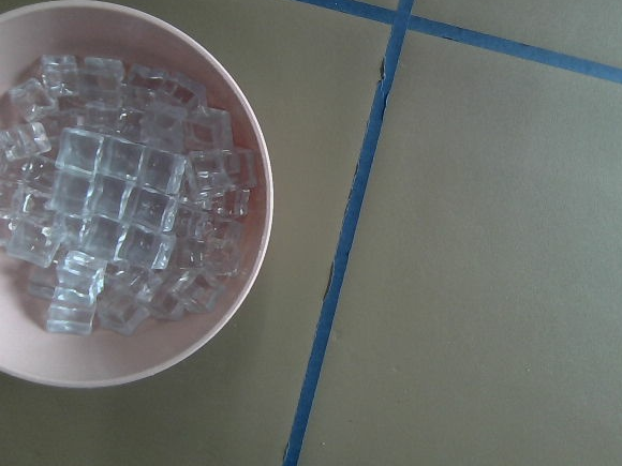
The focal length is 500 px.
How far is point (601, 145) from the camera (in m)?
0.353
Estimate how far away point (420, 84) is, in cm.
35.0
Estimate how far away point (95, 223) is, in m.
0.297
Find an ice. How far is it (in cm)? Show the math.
Position in the image: (29, 96)
Opposite edges: (23, 84), (42, 117)
Size in pixels = sqrt((42 - 23)^2 + (117 - 84)^2) = 38 px
True size: about 2.2 cm
Depth = focal length * true size / size in pixels = 500 * 2.2 / 38 = 28.9 cm
